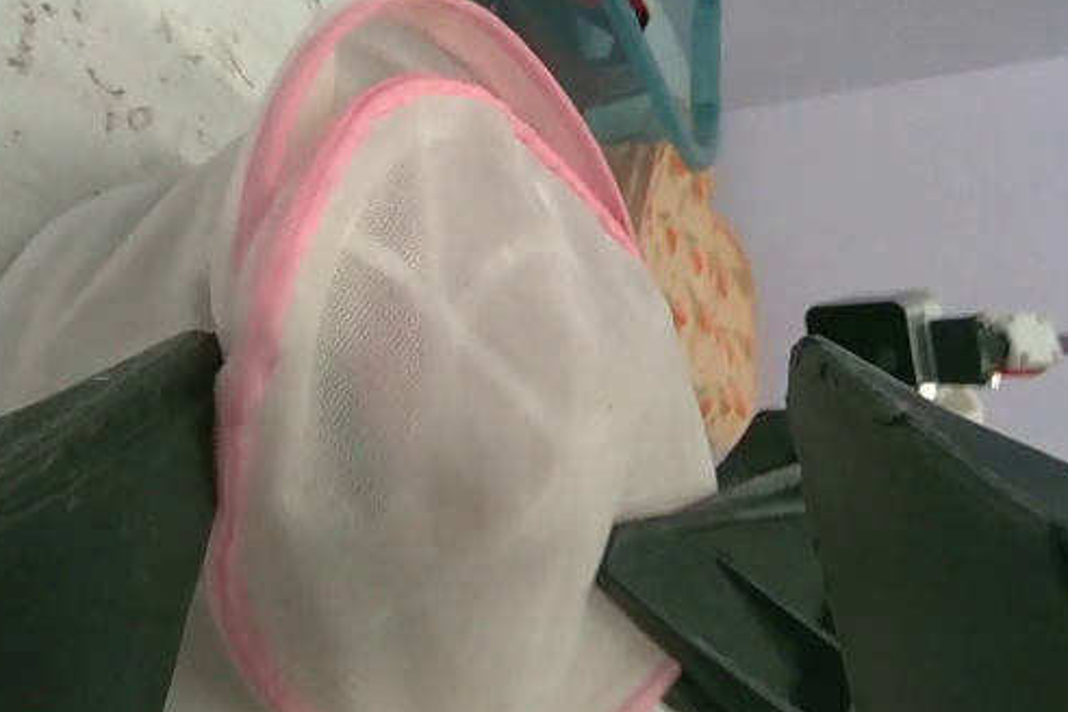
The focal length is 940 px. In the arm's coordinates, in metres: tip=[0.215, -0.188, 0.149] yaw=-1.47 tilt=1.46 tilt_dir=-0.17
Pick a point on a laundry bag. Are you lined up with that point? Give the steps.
Laundry bag: at (391, 246)
Going straight down, the gripper lands at: (417, 362)
Gap right in the image ≈ -0.007 m
Gap up in the image ≈ 0.018 m
Image right, in the arm's axes = (cos(yaw), sin(yaw)) = (cos(-1.47), sin(-1.47)) = (0.101, -0.995)
Image up, in the arm's axes = (-sin(yaw), cos(yaw)) = (0.995, 0.101)
Move = gap right · image right + gap up · image up = -0.007 · (0.101, -0.995) + 0.018 · (0.995, 0.101) = (0.017, 0.009) m
New position = tip + move = (0.215, -0.188) + (0.017, 0.009) = (0.232, -0.179) m
Length of the move = √(0.017² + 0.009²) = 0.019 m
Lined up (within 0.02 m)? 0.019 < 0.02, so yes
